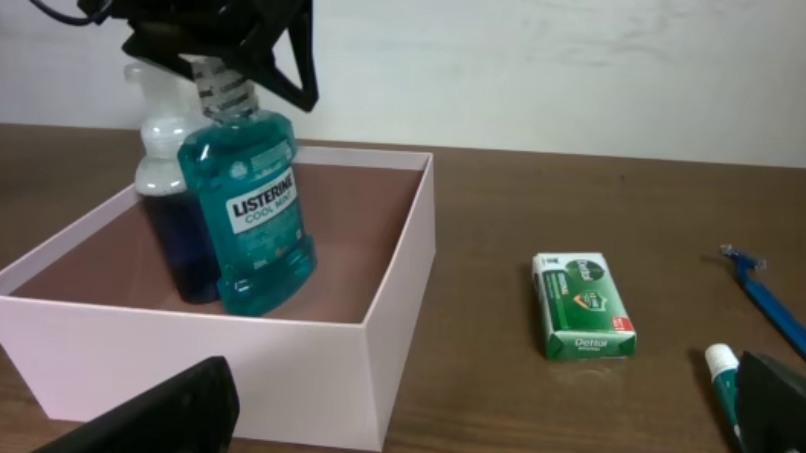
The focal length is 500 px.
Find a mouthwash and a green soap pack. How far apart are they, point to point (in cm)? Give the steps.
Mouthwash: pixel (238, 153), depth ≈ 29.6 cm
Green soap pack: pixel (591, 333), depth ≈ 31.1 cm
Difference in the image plane ≈ 24.2 cm
Depth difference = 31.1 - 29.6 = 1.5 cm
Total distance = sqrt(difference in the image plane^2 + depth difference^2) = sqrt(24.2^2 + 1.5^2) = 24.2 cm
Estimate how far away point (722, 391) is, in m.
0.285
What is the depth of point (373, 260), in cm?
41.6
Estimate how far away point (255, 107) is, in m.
0.308
